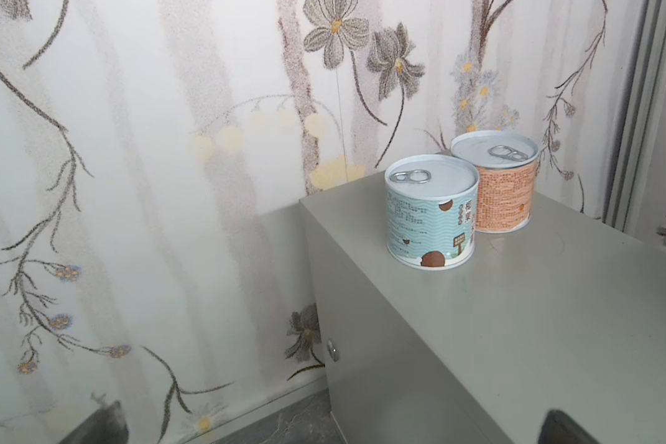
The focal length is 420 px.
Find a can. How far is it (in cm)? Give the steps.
Location: (428, 183)
Endpoints: (432, 155), (432, 268)
Size in pixels = 268 - 155 = 113 px
Actual size ≈ 9.1 cm
Distance = focal length * actual size / size in pixels = 420 * 9.1 / 113 = 33.8 cm
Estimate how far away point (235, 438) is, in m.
0.611
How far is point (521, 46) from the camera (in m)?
0.669
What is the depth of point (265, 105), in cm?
52.9
